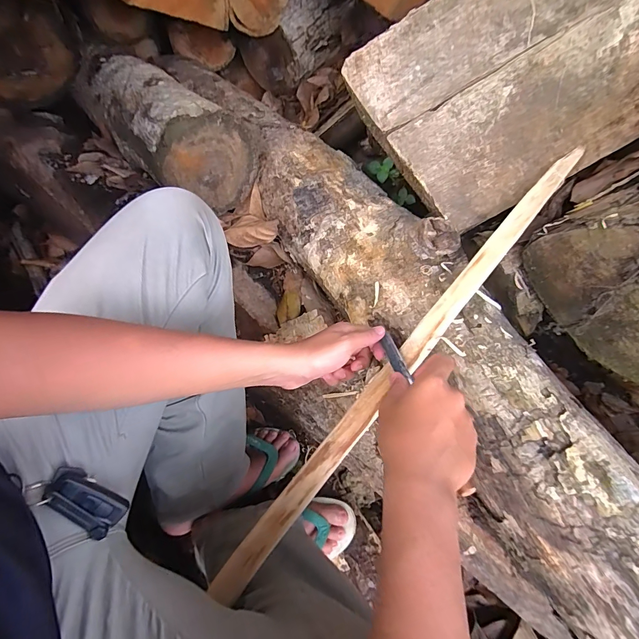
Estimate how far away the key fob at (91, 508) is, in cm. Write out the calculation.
Edge pixels: (55, 473), (119, 521)
Real size ≈ 7.9 cm
Size in the image = √((119 − 55)² + (521 − 473)²) = 80 px
Focal length ≈ 360 px
Distance from the camera = focal length × real size ÷ size in the image = 360 × 7.9 ÷ 80 = 35.5 cm
